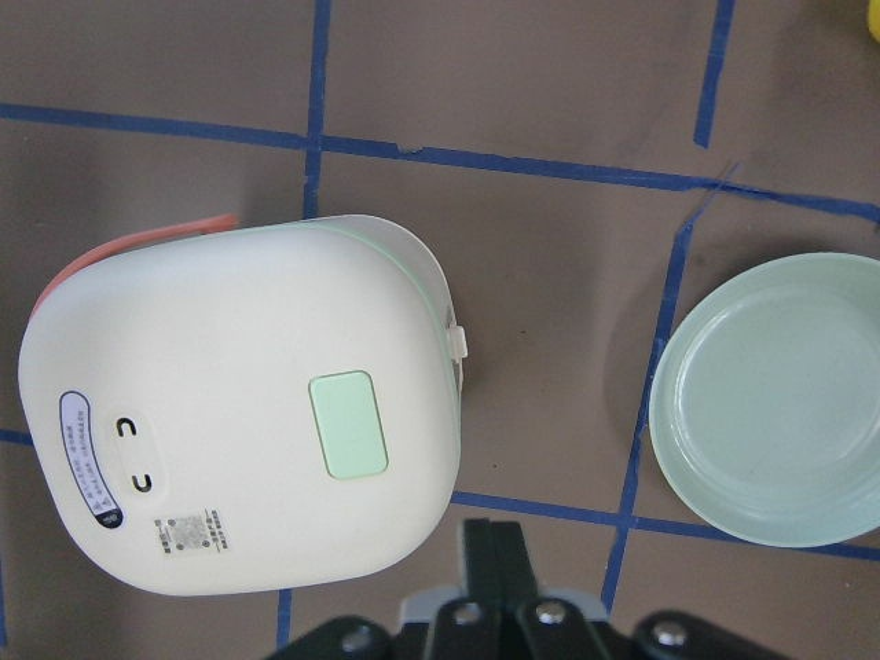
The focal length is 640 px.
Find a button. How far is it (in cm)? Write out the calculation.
Location: (347, 424)
Edges: (338, 374), (360, 477)
Apparent size = sqrt((360 - 338)**2 + (477 - 374)**2) = 105 px
Physical size ~ 4.5 cm
Depth = focal length * physical size / apparent size = 640 * 4.5 / 105 = 27.4 cm
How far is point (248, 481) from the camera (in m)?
0.265
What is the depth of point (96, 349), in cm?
25.6
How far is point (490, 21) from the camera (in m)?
0.389
